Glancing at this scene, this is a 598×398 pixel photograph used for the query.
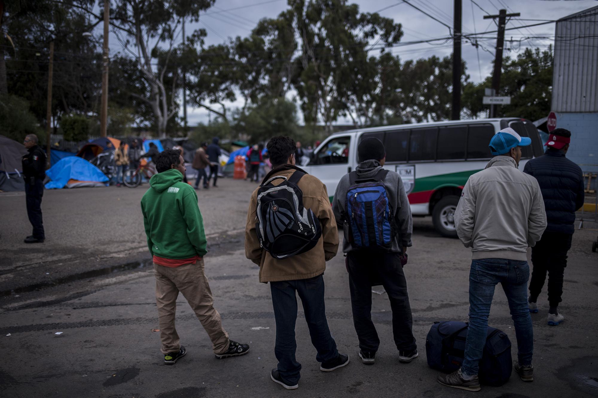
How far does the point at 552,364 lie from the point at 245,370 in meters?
2.44

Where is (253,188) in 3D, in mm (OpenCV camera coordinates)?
(-1850, -440, 19188)

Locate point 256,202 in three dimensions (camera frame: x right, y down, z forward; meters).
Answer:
(-0.31, 0.03, 3.38)

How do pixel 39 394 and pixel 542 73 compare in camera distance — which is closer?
pixel 39 394

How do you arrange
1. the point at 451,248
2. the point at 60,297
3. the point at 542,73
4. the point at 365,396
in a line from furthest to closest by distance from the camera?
the point at 542,73 → the point at 451,248 → the point at 60,297 → the point at 365,396

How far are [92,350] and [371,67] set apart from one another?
134 feet

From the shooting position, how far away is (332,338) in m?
3.61

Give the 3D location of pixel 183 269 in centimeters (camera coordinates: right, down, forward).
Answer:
(-93, 57, 376)

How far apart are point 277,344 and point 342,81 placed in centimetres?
4079

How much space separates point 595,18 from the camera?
17328 mm

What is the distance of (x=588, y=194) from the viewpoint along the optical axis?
1611 cm

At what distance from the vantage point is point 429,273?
264 inches

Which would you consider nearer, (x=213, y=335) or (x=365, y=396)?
(x=365, y=396)

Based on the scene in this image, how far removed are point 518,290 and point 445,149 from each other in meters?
6.08

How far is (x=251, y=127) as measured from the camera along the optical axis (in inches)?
1454

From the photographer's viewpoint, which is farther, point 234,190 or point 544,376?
point 234,190

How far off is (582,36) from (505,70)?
740 inches

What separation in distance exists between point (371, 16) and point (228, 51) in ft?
42.6

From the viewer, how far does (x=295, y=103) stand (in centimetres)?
3969

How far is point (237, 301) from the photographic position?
560 cm

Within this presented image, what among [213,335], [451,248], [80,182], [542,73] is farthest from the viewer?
[542,73]

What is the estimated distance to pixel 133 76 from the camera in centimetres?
3925

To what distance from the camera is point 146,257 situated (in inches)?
324
